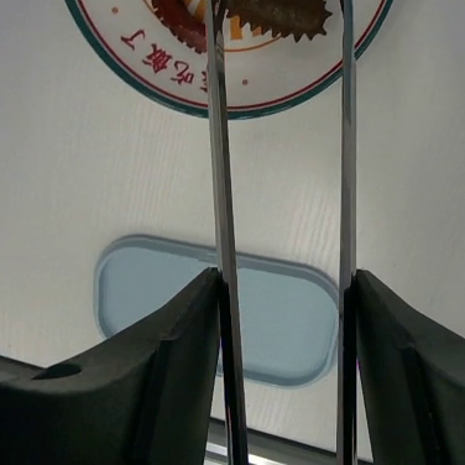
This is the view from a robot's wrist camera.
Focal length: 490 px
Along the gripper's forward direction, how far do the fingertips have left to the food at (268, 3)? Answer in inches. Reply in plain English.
Counting only the direction the gripper points, the food at (268, 3) is ahead of the jaw tips by 7.1 in.

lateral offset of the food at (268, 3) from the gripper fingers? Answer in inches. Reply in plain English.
Laterally, the food at (268, 3) lies away from the gripper tips by 0.4 in left.

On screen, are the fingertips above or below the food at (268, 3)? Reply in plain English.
In the image, the fingertips are below the food at (268, 3).

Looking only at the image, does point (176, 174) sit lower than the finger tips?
No.

